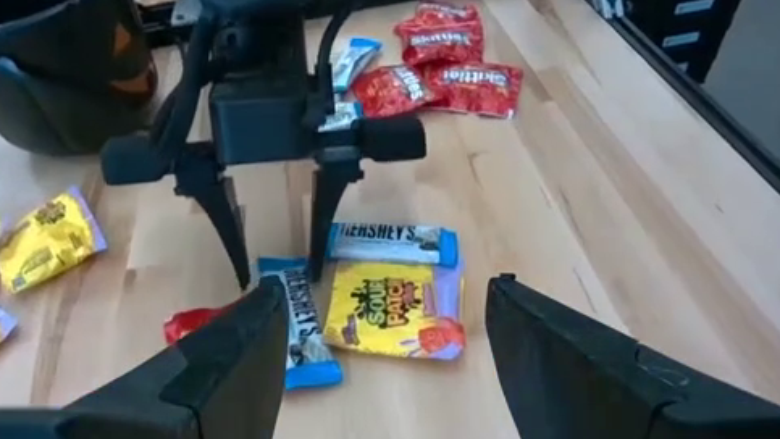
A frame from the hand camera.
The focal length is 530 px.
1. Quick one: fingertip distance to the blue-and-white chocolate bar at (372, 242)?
24.0 cm.
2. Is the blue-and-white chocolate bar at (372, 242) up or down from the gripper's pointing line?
Down.
